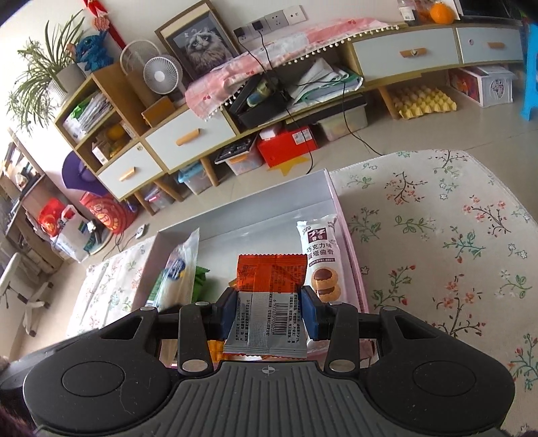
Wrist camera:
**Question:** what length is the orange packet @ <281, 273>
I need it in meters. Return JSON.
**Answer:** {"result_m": 0.035}

